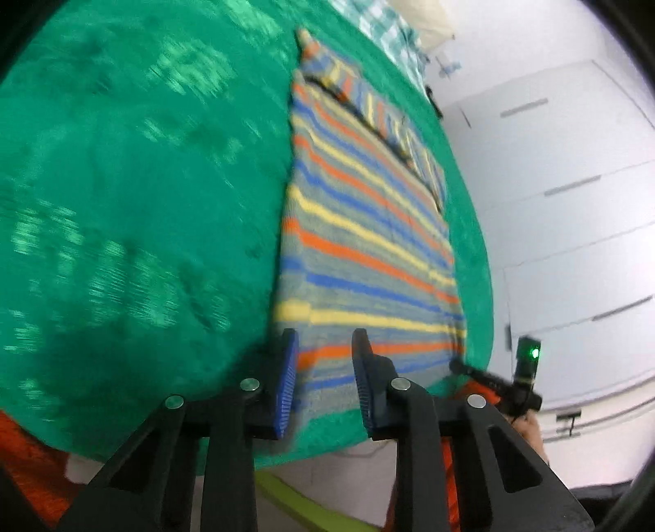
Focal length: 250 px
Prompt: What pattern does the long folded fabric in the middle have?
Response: It has orange, blue and yellow stripes on a grey background.

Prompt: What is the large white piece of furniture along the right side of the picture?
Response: White drawers

Prompt: How far does the camera sit from the green cloth near [135, 213]?
Response: The estimated depth of the green cloth near [135, 213] from the camera is 10.0cm.

Prompt: Which one is farther, camera-wise: the surface at [372, 293] or the surface at [128, 226]?
Response: Of the two, the surface at [372, 293] and the surface at [128, 226], the farther is the surface at [372, 293].

Prompt: What is the Euclidean distance between the green cloth near [135, 213] and the surface at [470, 299]?
Response: The green cloth near [135, 213] and the surface at [470, 299] are 63.5cm apart.

Prompt: Is the surface at [502, 101] located more distant from the camera compared to the surface at [209, 226]? (Y/N)
Response: Y

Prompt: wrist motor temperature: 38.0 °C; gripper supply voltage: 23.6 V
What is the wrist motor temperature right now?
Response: The wrist motor temperature is 38.0 °C.

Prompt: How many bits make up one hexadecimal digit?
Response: Four bits

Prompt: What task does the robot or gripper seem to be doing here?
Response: It seems to be folding or straightening a piece of fabric laid out on a bed-like surface.

